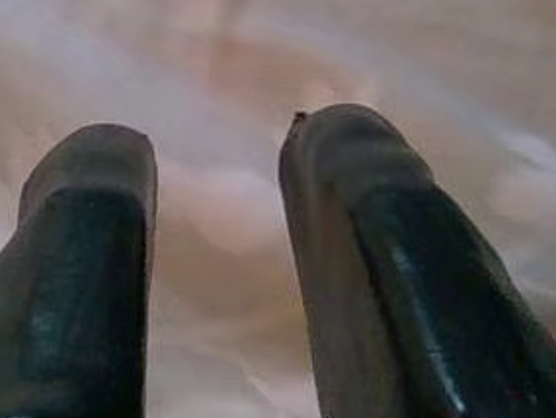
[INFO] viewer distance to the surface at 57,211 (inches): 3
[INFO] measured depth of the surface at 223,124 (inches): 7
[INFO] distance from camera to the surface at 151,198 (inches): 3
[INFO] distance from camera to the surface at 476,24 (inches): 7
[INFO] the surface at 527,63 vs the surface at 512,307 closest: surface at 512,307
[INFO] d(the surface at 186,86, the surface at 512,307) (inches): 5
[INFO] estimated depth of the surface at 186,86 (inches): 7
